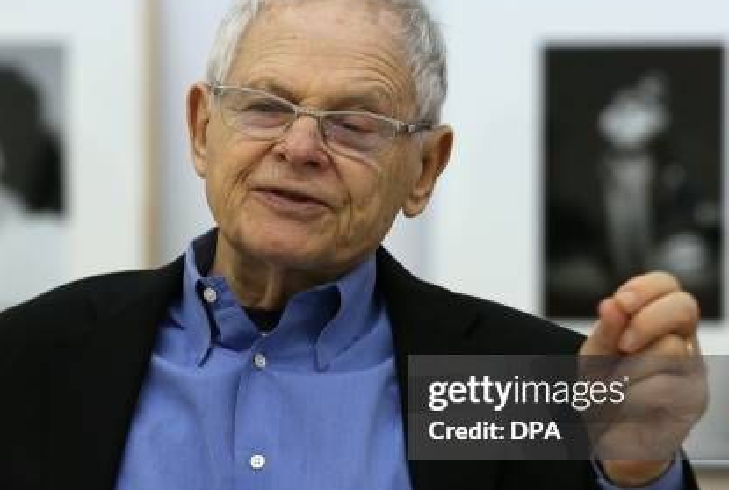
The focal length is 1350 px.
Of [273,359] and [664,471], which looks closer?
[664,471]

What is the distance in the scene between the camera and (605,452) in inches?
46.5

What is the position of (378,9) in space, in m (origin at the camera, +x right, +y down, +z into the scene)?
(0.01, -0.25, 1.45)

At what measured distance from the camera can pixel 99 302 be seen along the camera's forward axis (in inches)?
59.7

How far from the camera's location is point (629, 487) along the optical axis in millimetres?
1190

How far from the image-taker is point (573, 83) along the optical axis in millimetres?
3744

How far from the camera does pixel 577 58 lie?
3749 millimetres

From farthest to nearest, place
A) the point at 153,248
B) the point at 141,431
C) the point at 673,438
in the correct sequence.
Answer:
the point at 153,248, the point at 141,431, the point at 673,438

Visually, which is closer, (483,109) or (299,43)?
(299,43)

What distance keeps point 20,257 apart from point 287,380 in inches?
98.5

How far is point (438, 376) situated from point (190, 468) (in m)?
0.27

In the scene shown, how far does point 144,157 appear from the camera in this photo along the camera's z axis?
146 inches

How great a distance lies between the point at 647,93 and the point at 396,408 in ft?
8.22

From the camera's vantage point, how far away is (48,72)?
3.75 metres

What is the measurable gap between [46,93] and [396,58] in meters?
2.48

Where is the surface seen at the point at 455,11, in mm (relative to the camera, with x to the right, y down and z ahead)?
(249, -639, 3734)

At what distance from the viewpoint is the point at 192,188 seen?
3784 mm

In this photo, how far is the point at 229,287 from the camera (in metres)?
1.50

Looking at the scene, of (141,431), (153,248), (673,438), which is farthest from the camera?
(153,248)

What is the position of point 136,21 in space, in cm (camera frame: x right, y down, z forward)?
(-63, -61, 373)

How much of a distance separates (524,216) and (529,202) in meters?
0.04

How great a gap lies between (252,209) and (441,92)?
0.27m
